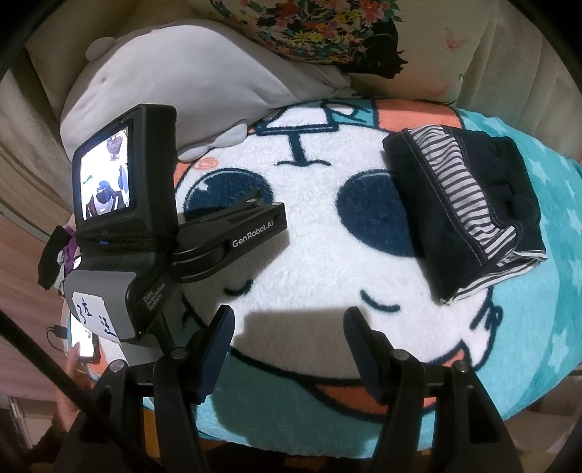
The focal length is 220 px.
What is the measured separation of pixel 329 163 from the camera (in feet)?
0.685

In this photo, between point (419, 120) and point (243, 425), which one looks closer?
point (243, 425)

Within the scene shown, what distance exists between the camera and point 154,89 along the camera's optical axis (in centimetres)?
16.3

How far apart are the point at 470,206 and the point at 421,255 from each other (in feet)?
0.186

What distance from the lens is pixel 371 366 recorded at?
0.075 metres

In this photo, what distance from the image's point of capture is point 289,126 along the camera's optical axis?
24.2 cm

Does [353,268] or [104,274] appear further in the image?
[353,268]

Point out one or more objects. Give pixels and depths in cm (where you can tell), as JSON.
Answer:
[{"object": "phone", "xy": [84, 338]}, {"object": "cartoon blanket", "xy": [309, 255], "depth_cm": 17.6}]

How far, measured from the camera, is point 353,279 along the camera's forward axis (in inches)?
6.31

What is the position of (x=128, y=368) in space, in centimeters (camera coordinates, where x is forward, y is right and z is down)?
(6.4, -6.6, 4.9)

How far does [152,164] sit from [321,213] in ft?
0.454

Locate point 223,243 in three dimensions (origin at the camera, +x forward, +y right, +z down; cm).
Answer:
(11.7, -3.5, -0.3)

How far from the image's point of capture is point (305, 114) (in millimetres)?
245

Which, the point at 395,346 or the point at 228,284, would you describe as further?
the point at 228,284

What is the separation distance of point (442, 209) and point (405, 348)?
103 millimetres

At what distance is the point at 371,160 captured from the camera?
20.1cm

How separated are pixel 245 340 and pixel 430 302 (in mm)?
142

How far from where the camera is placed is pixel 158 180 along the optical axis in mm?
91
